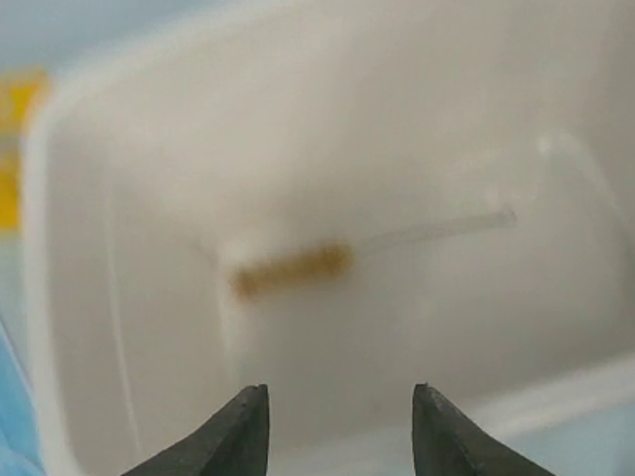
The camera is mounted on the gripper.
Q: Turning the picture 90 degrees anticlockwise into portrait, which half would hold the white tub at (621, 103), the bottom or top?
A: top
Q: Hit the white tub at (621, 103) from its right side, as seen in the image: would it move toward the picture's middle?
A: yes
